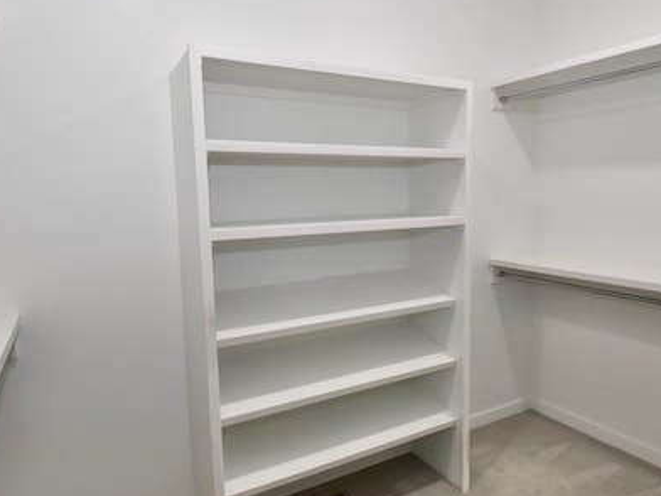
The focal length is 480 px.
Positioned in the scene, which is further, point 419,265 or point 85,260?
point 419,265

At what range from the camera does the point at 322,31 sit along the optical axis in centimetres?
209

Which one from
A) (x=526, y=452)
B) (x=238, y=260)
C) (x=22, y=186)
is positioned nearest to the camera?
(x=22, y=186)

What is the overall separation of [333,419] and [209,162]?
47.8 inches

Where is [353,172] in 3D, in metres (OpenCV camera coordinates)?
(0.11, -0.35, 2.24)

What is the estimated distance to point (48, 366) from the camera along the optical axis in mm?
1736

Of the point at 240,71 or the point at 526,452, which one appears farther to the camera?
the point at 526,452

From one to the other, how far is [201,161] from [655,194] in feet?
6.74

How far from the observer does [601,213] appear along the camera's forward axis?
8.01ft

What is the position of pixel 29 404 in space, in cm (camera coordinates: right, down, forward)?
(-104, 54, 172)

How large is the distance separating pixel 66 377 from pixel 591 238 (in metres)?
2.50

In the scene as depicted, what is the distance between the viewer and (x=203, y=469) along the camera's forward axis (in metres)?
1.81

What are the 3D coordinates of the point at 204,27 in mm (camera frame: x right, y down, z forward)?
(-473, -838, 1874)

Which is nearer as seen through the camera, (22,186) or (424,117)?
(22,186)

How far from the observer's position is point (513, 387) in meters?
2.83

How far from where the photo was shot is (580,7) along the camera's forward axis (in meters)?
2.49

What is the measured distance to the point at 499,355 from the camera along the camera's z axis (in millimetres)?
2757

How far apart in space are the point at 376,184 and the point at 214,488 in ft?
4.73

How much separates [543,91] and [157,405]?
7.86 ft

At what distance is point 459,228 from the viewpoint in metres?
2.05

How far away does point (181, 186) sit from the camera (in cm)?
176

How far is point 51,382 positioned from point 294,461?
3.00 feet

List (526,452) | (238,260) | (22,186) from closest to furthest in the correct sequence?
(22,186) → (238,260) → (526,452)
